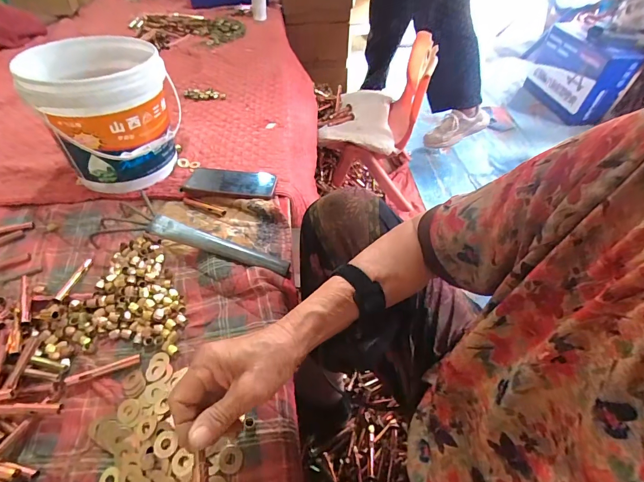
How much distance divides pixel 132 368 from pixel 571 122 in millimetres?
2116

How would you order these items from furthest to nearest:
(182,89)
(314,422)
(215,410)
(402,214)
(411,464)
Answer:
(402,214)
(182,89)
(314,422)
(411,464)
(215,410)

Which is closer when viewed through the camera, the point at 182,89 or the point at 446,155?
the point at 182,89

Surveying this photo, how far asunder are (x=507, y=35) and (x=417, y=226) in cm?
255.2

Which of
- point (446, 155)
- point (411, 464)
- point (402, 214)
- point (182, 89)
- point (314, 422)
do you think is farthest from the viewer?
point (446, 155)

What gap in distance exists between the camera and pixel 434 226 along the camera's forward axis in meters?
0.368

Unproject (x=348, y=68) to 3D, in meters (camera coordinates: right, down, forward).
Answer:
(0.125, -0.830, 1.675)

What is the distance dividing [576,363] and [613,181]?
119 mm

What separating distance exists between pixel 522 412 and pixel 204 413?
9.71 inches

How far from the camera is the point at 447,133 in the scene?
1.498m

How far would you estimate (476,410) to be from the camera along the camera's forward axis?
1.067 ft

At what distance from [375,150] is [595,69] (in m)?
1.241

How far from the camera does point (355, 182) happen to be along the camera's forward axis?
1318mm

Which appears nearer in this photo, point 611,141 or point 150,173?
point 611,141

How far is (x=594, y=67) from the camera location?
1602mm

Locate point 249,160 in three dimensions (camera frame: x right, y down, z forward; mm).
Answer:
(-146, -162, 691)

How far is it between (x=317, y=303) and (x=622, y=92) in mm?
2071

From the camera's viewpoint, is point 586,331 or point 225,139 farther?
point 225,139

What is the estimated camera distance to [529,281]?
269 millimetres

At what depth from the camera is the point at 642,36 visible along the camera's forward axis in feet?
4.910

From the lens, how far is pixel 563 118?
176.5 centimetres

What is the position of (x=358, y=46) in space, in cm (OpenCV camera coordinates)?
(26.4, -145.3, 259.9)

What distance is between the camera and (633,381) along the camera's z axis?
20.2cm
